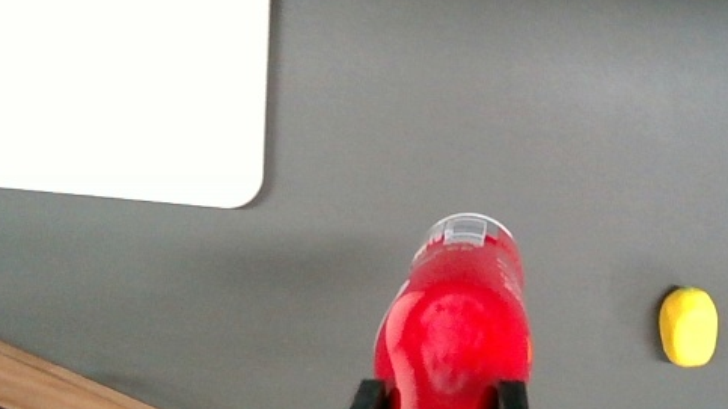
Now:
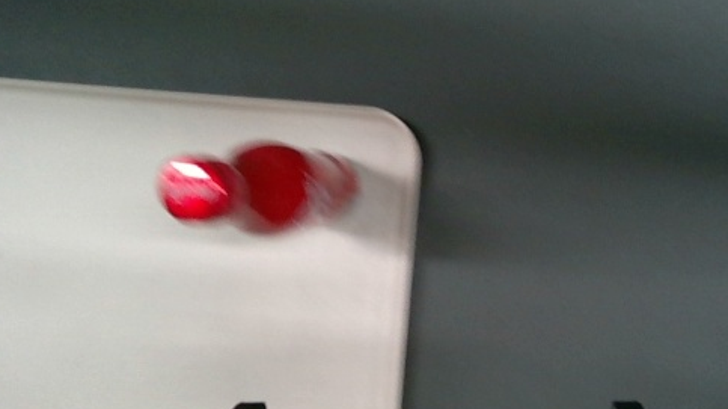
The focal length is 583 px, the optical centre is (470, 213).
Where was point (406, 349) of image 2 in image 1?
[268, 107]
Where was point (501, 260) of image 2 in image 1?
[340, 36]
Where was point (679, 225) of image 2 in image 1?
[477, 10]
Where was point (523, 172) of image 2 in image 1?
out of view
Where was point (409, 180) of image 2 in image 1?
out of view
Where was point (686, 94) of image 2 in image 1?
out of view
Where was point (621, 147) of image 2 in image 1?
out of view
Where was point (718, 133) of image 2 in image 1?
out of view
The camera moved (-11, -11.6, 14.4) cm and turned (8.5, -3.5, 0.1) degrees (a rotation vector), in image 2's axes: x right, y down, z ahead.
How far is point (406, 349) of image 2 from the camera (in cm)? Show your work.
Match in image 1: (268, 107)
Lens distortion: small
With the camera's turn undone = (268, 107) rotated by (-8.5, 3.5, -0.1) degrees = (310, 196)
Shift in y = 196 − 349 = -153 px
Pixels from centre = 196 − 213 = -17 px
Depth = (focal length × move down − pixels from centre × move ahead) ÷ shift = (583 × (-11.6) − (-17) × 14.4) ÷ (-153) = (-6762.8 − (-244.8)) ÷ (-153) = -6518 ÷ (-153) = 42.6 cm
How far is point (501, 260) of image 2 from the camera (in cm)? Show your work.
Match in image 1: (340, 36)
Lens distortion: small
With the camera's turn undone = (340, 36) rotated by (-8.5, 3.5, -0.1) degrees = (380, 129)
Shift in y = 129 − 260 = -131 px
Pixels from centre = 129 − 213 = -84 px
Depth = (focal length × move down − pixels from centre × move ahead) ÷ shift = (583 × (-11.6) − (-84) × 14.4) ÷ (-131) = (-6762.8 − (-1209.6)) ÷ (-131) = -5553.2 ÷ (-131) = 42.4 cm
